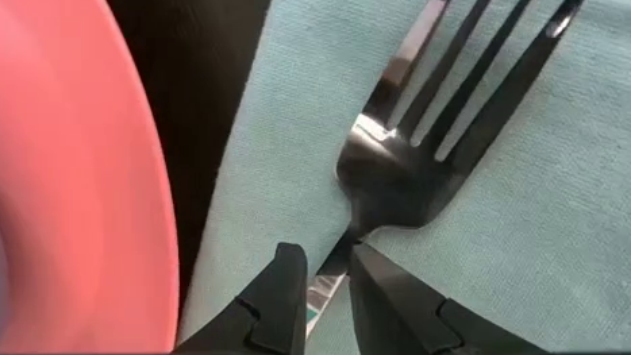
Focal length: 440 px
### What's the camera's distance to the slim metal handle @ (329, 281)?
It's 5 in away.

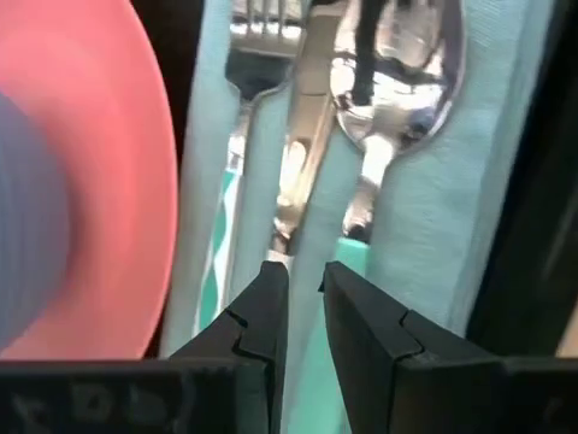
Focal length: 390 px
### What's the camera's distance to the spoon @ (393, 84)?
It's 5 in away.

